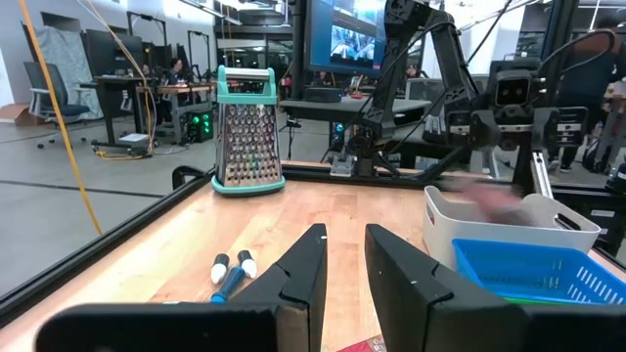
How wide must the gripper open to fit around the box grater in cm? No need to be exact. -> Roughly 12 cm.
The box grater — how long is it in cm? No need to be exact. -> My estimate is 25 cm.
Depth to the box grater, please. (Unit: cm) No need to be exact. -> Looks like 65 cm.
